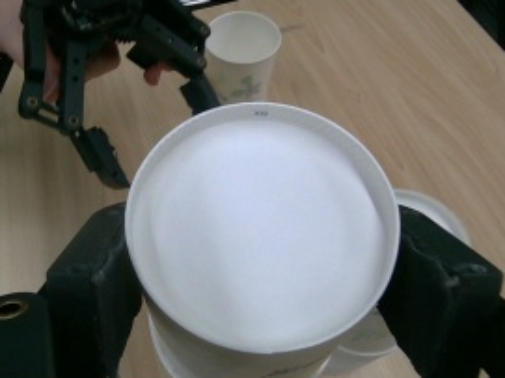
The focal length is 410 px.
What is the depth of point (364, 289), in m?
0.077
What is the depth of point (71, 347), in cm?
7.0
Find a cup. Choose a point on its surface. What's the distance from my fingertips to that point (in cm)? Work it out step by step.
Where the fingertips would meet: at (253, 231), depth: about 11.2 cm
Cup: at (259, 237), depth: about 8.3 cm
Forward = object depth - fingertip depth = 8.3 - 11.2 = -2.9 cm
Right of the fingertips: about -0.1 cm
Down from the fingertips: about -0.1 cm
Straight-line distance = sqrt(forward^2 + right^2 + down^2) = sqrt((-2.9)^2 + (-0.1)^2 + (-0.1)^2) = 2.9 cm
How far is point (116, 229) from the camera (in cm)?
8.2
